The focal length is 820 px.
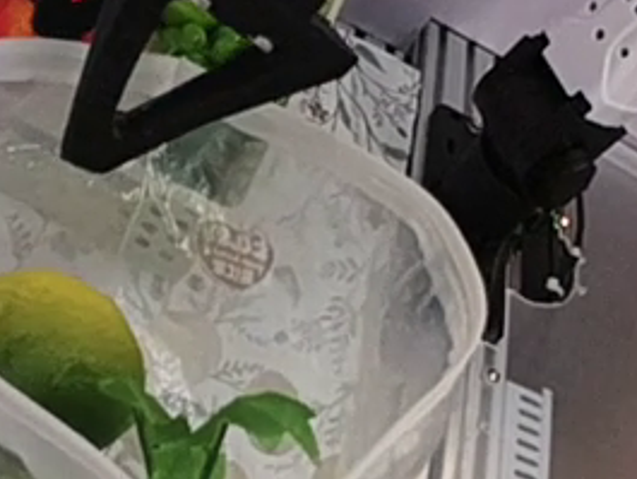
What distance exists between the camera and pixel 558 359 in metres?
0.553

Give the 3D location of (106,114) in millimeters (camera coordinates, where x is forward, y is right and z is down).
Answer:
(202, -54, -32)

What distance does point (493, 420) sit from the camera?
49.8 cm

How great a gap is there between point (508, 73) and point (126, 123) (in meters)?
0.323

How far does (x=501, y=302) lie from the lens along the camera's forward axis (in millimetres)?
549

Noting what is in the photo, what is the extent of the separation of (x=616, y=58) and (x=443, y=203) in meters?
0.169

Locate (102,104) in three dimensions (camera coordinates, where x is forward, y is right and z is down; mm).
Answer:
(200, -54, -34)

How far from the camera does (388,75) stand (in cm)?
64.2

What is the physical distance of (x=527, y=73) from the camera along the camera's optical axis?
1.541ft

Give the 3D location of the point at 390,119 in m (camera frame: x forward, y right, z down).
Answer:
(0.613, 0.055, -0.090)

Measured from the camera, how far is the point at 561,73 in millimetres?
453

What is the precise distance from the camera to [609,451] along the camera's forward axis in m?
0.529

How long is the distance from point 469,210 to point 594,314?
0.469ft

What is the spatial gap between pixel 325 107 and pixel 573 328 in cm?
24.2

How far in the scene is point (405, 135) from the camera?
60.9 centimetres

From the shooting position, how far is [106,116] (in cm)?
20.2
